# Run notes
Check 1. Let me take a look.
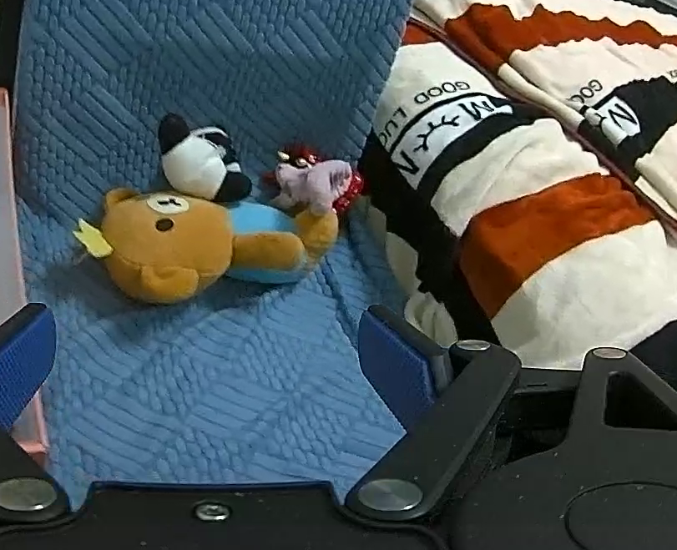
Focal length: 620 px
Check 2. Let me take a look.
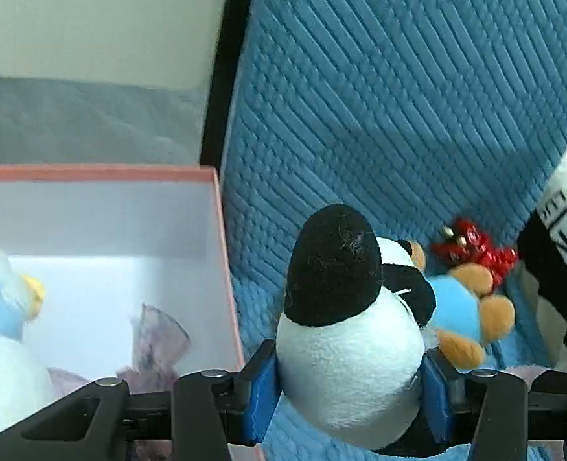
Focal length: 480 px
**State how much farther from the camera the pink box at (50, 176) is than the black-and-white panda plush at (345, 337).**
Roughly 29.4 centimetres.

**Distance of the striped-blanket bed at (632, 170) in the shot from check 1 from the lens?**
The camera is 65.5 centimetres from the striped-blanket bed at (632, 170) in the shot from check 1.

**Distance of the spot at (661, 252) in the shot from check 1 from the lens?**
58.8 centimetres.

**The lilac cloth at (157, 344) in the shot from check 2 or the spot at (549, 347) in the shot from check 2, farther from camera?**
The spot at (549, 347) in the shot from check 2 lies farther out.

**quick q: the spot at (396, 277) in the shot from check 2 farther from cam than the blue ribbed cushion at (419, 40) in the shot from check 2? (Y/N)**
N

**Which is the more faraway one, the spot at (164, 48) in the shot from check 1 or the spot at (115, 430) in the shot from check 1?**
Looks like the spot at (164, 48) in the shot from check 1.

